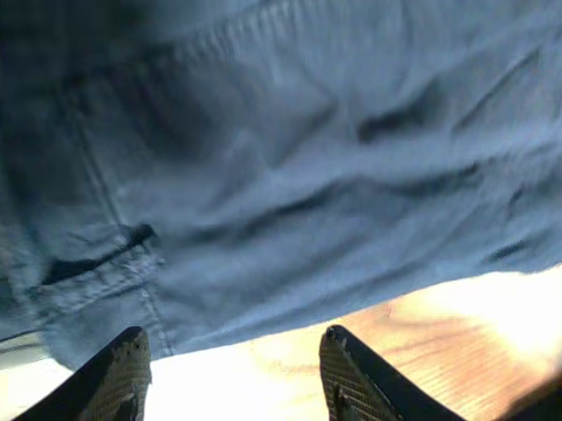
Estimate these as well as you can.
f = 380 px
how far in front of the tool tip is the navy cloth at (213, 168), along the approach approx. 0.097 metres
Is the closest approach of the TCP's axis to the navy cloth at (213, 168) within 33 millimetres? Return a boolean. true
